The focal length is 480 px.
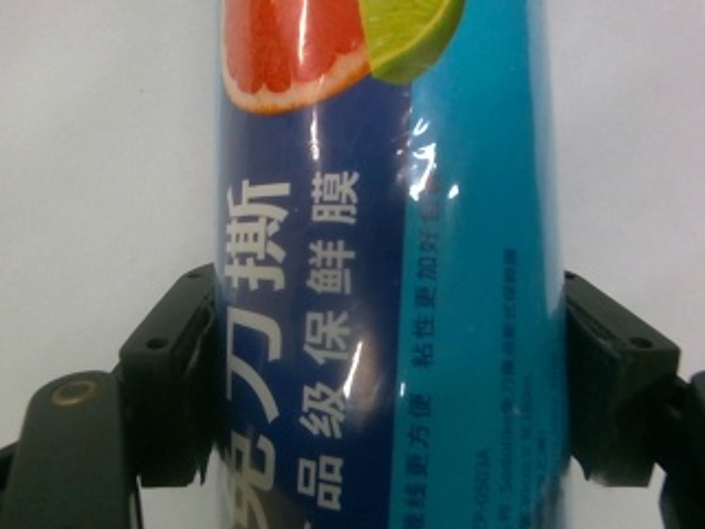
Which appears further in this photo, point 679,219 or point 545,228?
point 679,219

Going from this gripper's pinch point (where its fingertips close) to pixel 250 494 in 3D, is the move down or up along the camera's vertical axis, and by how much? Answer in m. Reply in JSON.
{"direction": "down", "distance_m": 0.019}

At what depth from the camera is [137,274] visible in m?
0.128

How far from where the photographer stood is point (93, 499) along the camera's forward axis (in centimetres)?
4.7

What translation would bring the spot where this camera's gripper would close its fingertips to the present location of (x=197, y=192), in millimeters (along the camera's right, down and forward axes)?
(-47, -27, 16)

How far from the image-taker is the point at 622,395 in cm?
6.6

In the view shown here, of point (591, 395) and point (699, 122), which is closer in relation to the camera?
point (591, 395)

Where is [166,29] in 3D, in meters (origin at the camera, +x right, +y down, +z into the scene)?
(-0.050, -0.063, 0.125)

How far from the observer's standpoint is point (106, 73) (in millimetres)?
124

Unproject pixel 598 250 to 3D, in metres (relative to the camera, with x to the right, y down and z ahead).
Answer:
(0.076, -0.004, 0.151)

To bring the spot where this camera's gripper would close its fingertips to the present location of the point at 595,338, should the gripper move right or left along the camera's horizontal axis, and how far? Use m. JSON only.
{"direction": "right", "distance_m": 0.031}

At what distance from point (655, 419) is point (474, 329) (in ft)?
0.122

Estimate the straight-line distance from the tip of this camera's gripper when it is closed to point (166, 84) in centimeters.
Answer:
7.9

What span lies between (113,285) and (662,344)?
123 millimetres

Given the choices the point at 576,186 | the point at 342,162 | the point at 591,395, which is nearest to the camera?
the point at 342,162

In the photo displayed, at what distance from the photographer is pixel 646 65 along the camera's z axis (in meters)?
0.150

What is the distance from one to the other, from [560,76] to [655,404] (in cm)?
11.1

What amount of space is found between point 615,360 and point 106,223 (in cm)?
12.1

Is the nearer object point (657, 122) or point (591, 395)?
point (591, 395)

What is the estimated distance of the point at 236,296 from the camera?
5.6 centimetres

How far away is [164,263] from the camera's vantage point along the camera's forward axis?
5.09 inches

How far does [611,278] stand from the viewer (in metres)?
0.153

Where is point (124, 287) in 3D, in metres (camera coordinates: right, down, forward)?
(-0.063, 0.006, 0.128)

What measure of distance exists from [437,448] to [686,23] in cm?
16.7

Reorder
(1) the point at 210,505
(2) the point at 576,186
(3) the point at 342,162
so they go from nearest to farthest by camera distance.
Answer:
(3) the point at 342,162
(1) the point at 210,505
(2) the point at 576,186

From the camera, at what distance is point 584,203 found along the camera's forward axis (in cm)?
15.0

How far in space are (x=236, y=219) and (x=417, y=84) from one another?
25mm
